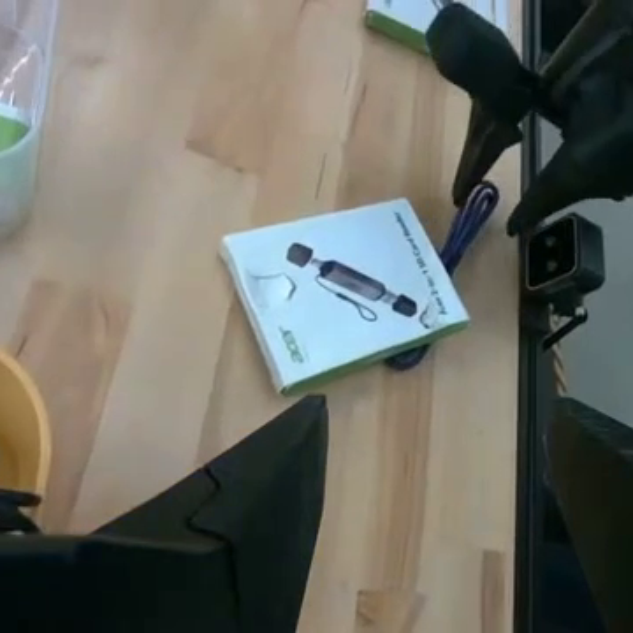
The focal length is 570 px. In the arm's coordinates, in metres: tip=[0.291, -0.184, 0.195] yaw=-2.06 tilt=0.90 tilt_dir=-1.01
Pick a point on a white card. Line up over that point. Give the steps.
White card: pixel (345, 289)
Going straight down, the gripper lands at: (189, 504)
Offset right in the picture ~ 0.060 m
Offset up in the picture ~ 0.111 m
Picture right, in the arm's axes = (cos(yaw), sin(yaw)) = (cos(-2.06), sin(-2.06)) = (-0.470, -0.883)
Picture up, in the arm's axes = (-sin(yaw), cos(yaw)) = (0.883, -0.470)
Move = offset right * picture right + offset up * picture up = 0.060 * (-0.470, -0.883) + 0.111 * (0.883, -0.470) = (0.070, -0.105) m
New position = tip + move = (0.291, -0.184) + (0.070, -0.105) = (0.361, -0.289) m
Length of the move = sqrt(0.070**2 + (-0.105)**2) = 0.126 m
Lined up already (within 0.02 m)? 0.126 >= 0.02, so no
